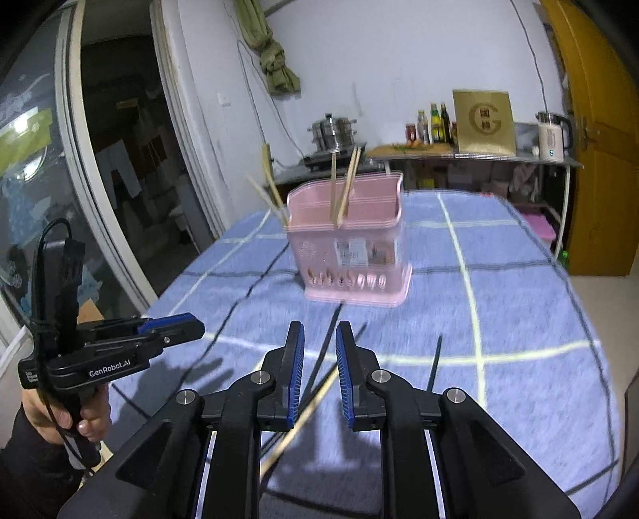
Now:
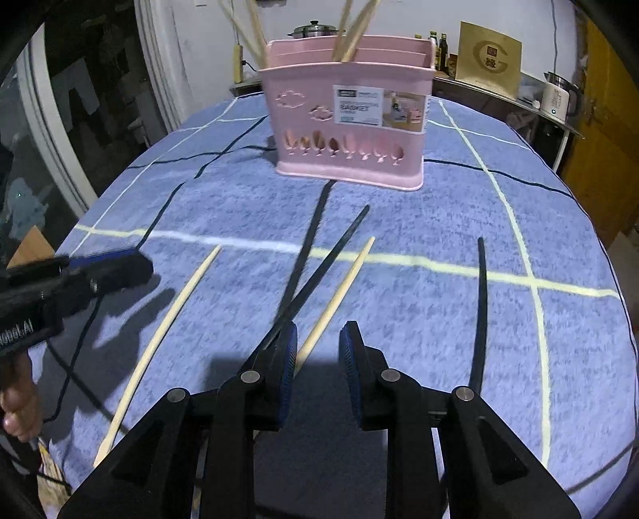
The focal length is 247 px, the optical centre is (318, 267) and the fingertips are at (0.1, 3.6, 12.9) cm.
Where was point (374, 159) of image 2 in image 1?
[367, 286]
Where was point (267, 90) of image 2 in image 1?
[291, 241]
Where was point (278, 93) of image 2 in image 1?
[299, 243]
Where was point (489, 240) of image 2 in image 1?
[447, 335]
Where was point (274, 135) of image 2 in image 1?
[300, 271]
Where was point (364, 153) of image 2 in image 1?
[360, 283]
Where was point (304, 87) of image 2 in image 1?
[315, 240]
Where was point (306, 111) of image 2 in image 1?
[319, 257]
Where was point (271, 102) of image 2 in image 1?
[295, 249]
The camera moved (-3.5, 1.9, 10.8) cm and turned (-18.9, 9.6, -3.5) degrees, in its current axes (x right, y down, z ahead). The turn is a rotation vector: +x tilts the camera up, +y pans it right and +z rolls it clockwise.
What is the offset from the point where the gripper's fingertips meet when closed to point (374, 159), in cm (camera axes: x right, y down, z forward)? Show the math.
Same point in image 1: (367, 286)
Lens distortion: too large to triangulate
Depth ≈ 19.3 cm
Right of the camera ≈ 4.8 cm
Down from the camera ≈ -9.4 cm
From the fingertips = (right, down, depth) - fingertips = (4.8, -9.4, 19.3) - (0.1, 3.6, 12.9) = (4.7, -13.0, 6.4) cm
Would closing now pinch that exact spot? no
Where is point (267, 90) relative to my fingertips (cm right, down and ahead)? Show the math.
Same point in image 1: (291, 241)
Lens distortion: too large to triangulate
Depth ≈ 16.8 cm
Right of the camera ≈ -4.4 cm
Down from the camera ≈ -15.3 cm
From the fingertips = (right, down, depth) - fingertips = (-4.4, -15.3, 16.8) - (0.1, 3.6, 12.9) = (-4.5, -18.9, 3.9) cm
Would closing now pinch that exact spot? no
